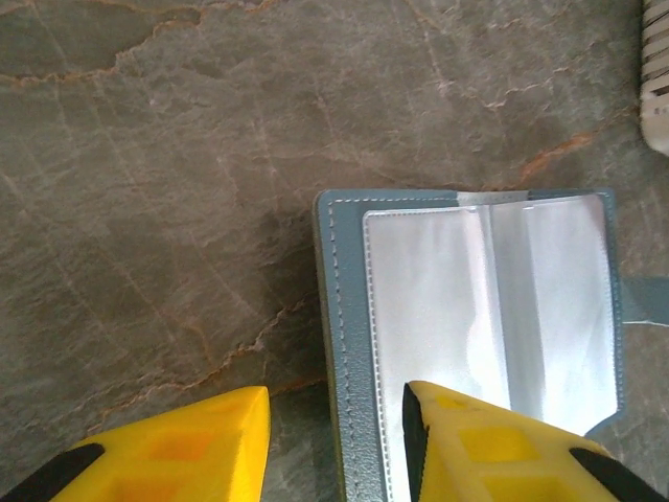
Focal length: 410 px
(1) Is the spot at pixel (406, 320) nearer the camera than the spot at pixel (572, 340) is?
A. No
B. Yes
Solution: B. Yes
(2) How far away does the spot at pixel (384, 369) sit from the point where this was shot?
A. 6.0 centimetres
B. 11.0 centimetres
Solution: B. 11.0 centimetres
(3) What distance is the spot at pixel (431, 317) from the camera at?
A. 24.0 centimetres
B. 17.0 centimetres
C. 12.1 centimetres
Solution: C. 12.1 centimetres
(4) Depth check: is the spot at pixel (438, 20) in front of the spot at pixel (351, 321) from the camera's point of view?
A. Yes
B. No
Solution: B. No
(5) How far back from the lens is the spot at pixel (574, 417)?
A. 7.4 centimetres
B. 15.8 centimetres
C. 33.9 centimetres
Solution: B. 15.8 centimetres
